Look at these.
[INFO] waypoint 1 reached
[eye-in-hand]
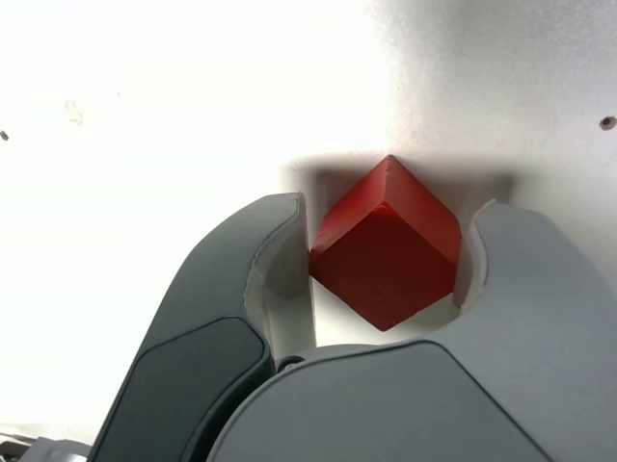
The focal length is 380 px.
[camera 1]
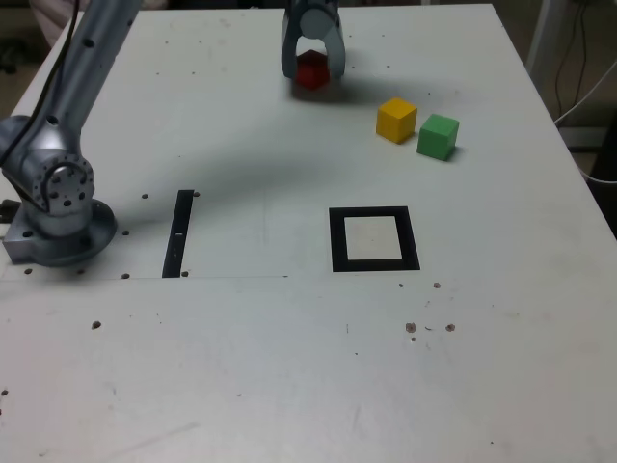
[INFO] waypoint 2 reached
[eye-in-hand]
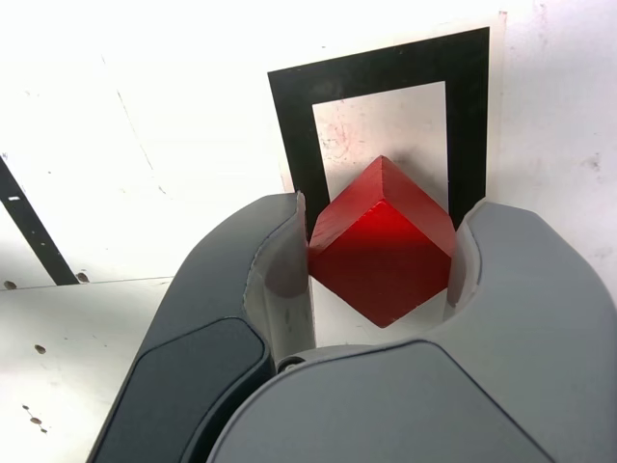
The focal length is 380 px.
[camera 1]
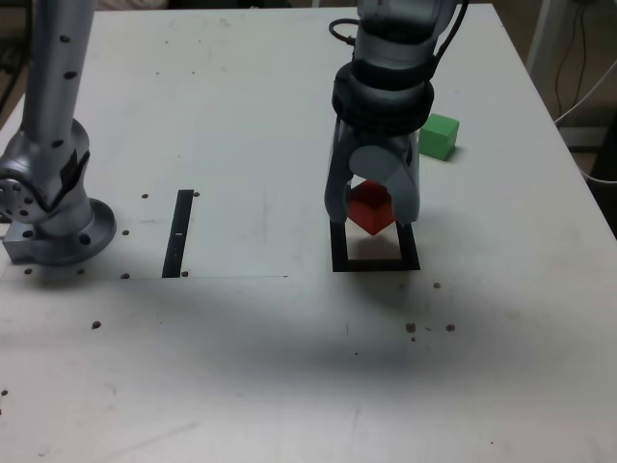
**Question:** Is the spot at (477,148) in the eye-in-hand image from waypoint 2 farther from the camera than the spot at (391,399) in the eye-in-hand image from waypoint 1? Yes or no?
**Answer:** yes

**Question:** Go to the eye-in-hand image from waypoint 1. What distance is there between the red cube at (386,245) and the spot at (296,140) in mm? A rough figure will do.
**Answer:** about 61 mm

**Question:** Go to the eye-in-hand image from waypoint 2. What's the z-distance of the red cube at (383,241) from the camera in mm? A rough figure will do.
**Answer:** about 119 mm

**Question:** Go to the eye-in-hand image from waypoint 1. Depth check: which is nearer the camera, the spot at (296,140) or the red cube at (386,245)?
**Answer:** the red cube at (386,245)

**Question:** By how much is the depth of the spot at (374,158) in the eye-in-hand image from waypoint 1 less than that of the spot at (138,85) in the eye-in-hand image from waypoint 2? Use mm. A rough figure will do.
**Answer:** 41 mm

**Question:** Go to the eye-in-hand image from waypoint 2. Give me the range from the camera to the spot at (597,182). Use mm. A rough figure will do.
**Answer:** about 180 mm

